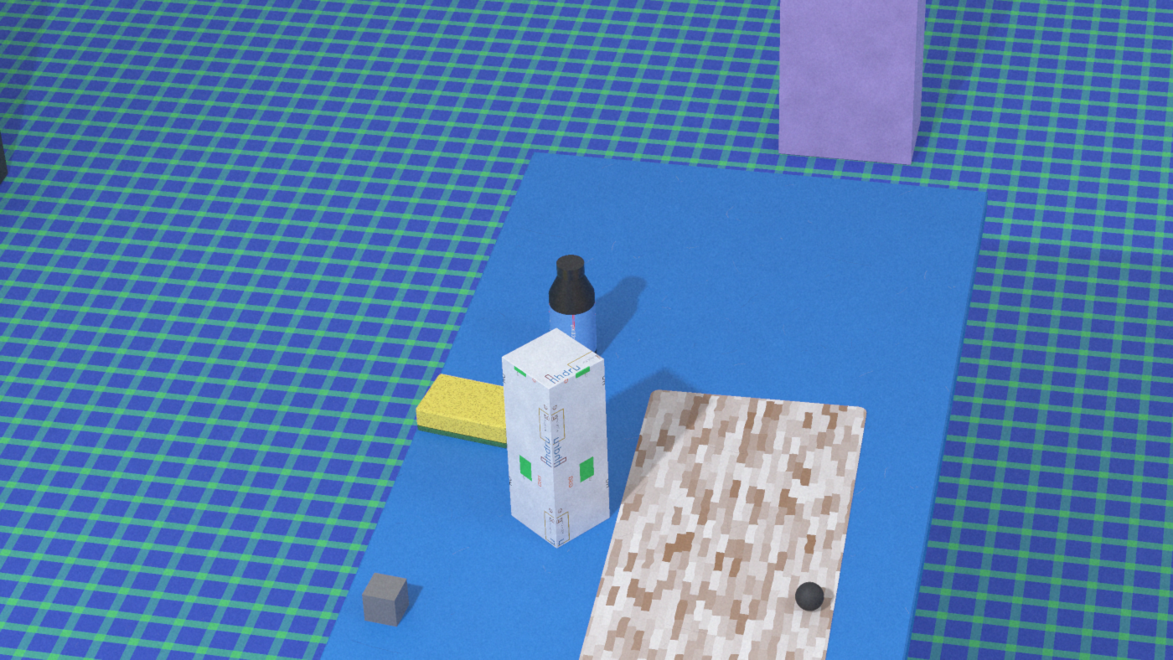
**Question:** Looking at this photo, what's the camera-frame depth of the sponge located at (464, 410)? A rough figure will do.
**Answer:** 10 feet

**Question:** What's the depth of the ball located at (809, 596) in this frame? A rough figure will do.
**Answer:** 9 feet

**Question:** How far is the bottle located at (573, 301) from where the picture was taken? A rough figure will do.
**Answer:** 10 feet

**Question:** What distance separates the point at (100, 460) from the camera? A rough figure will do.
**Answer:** 13 feet

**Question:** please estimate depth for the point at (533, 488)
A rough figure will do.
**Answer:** 9 feet

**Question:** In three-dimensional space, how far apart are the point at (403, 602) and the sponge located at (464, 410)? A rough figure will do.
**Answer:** 1 foot

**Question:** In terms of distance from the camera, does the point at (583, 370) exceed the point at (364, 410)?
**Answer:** no

